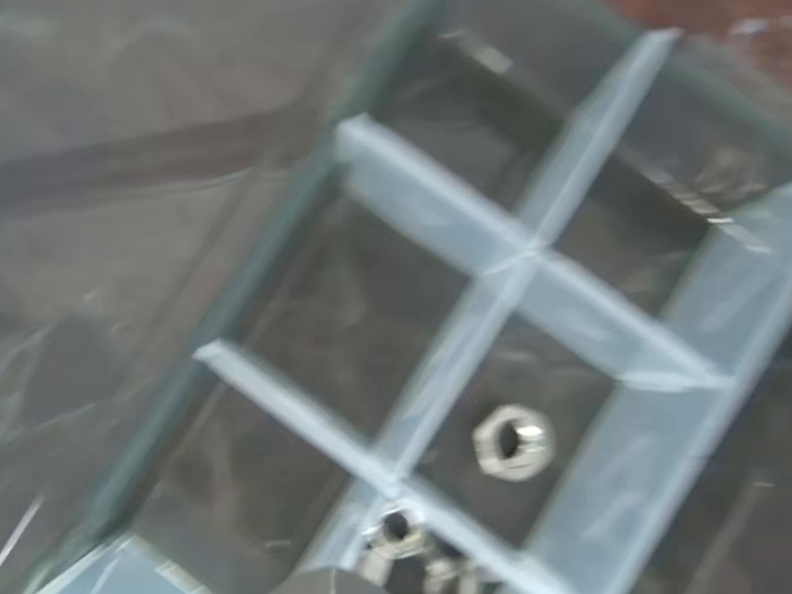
the nut near [511, 438] width (real):
0.031 meters
the nut near [511, 438] z-depth:
0.207 meters
